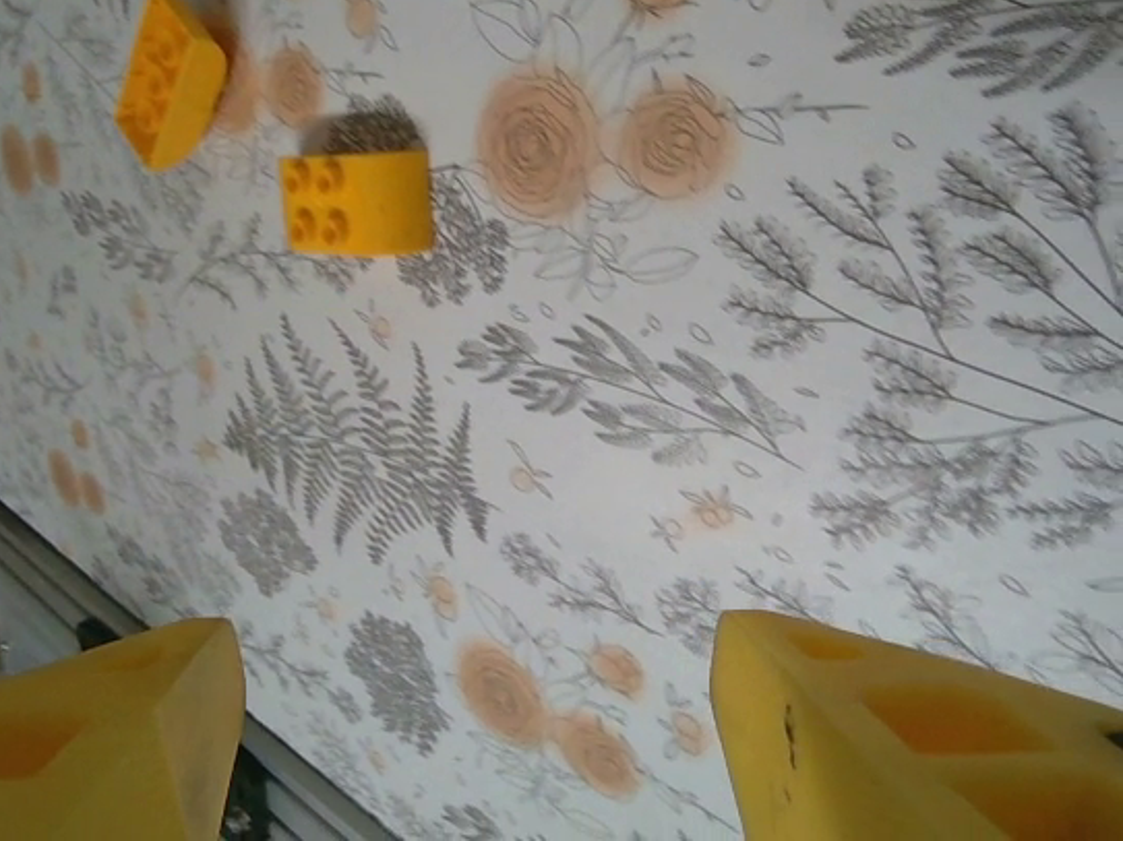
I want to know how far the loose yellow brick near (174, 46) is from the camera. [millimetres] 292 millimetres, roughly.
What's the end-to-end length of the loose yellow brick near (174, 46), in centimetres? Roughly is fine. Maybe 6 centimetres.
